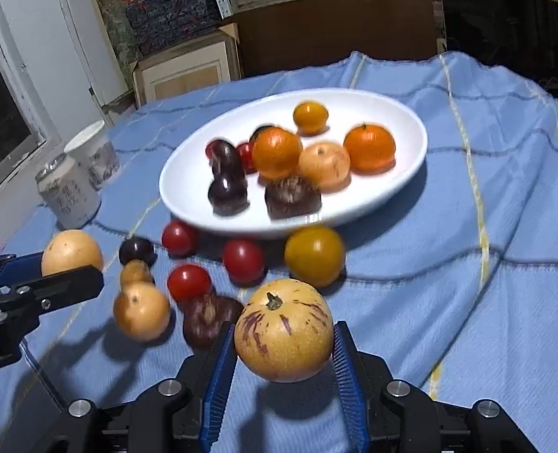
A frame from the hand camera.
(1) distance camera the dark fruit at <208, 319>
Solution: Around 0.173 meters.
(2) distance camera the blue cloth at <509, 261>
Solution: Around 0.166 meters.
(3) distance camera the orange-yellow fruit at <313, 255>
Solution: Around 0.178 meters.
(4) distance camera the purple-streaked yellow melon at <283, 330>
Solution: Around 0.100 meters.
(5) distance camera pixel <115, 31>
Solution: Around 1.267 meters.
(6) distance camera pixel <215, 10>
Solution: Around 1.188 meters.
